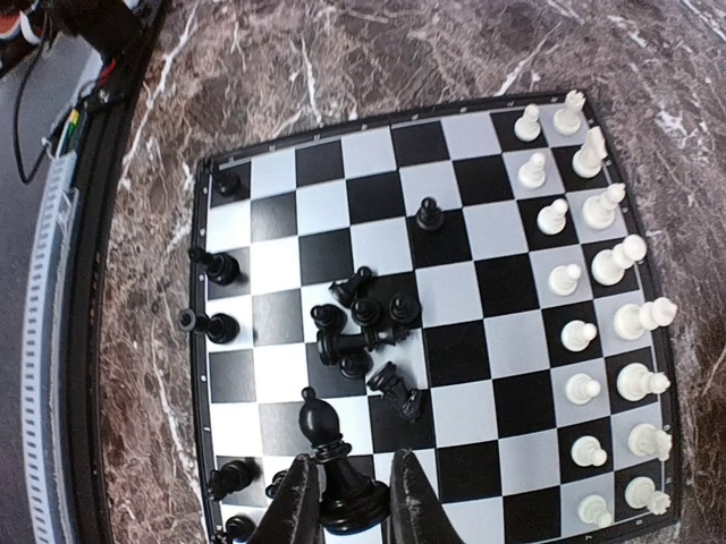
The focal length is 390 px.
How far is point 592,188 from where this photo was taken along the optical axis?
19.5 centimetres

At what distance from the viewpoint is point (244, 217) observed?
240mm

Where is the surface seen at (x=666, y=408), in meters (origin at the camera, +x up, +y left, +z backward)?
(-0.074, -0.172, -0.156)

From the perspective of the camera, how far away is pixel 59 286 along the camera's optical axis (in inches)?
11.25

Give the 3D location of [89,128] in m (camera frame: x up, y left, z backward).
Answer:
(0.158, 0.289, -0.339)

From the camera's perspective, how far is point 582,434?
0.542ft

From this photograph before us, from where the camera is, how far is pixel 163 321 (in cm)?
25.4

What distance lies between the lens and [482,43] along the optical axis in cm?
25.7

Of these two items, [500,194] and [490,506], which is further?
[500,194]

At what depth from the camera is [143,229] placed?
0.280m

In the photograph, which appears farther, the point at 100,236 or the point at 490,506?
the point at 100,236

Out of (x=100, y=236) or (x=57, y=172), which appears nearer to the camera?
(x=100, y=236)

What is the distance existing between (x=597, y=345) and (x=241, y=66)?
1.130ft

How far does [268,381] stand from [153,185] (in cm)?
19.6

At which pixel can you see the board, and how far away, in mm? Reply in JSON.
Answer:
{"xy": [457, 355], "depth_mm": 191}

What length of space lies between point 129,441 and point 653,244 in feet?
1.259

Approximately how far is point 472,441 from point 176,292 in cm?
21.4

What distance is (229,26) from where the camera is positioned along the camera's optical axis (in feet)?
1.078
